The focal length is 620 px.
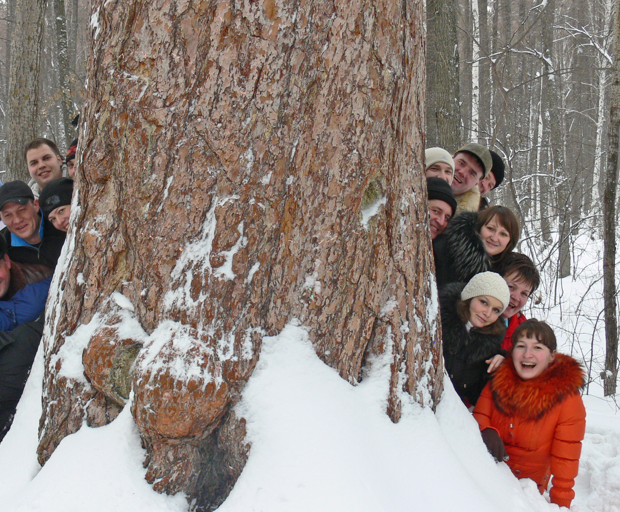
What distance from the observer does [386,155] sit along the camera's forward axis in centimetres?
216

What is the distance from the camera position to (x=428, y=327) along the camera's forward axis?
7.87 feet

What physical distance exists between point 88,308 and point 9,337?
859mm

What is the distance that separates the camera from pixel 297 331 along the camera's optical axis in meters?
2.05

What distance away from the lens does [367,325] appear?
85.3 inches

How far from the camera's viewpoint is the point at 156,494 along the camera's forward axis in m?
1.87

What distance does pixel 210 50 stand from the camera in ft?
6.27

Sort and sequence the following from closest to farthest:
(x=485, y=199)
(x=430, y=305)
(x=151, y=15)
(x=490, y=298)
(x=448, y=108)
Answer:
(x=151, y=15), (x=430, y=305), (x=490, y=298), (x=485, y=199), (x=448, y=108)

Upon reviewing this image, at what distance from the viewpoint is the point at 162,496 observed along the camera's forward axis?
1.88 m

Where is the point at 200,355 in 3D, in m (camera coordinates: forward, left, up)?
(1.90, 0.34, -0.31)

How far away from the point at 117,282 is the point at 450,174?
2246 millimetres

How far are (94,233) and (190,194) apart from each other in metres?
0.39

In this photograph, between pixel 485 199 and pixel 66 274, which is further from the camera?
pixel 485 199

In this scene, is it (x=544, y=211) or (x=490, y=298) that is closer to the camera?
(x=490, y=298)

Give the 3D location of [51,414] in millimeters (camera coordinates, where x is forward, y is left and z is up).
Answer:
(2071, 889, -544)

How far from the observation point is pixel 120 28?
1.97m

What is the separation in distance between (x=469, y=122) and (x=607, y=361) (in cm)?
668

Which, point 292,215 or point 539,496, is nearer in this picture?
point 292,215

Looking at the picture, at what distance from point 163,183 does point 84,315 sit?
544 mm

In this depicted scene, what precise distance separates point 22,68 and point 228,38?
4.11m

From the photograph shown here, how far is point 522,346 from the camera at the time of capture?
2843 mm

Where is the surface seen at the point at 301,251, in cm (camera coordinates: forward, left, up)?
(204, 3, 2)

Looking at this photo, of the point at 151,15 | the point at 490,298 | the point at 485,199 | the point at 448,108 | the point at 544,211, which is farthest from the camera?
the point at 544,211
